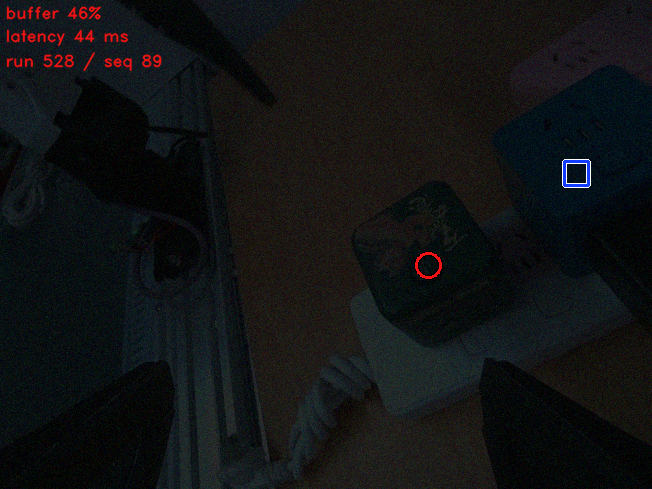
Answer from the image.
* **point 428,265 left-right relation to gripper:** Right
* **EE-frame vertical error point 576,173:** 2.8 centimetres up
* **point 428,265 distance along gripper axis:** 8.0 centimetres
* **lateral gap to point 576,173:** 9.9 centimetres right
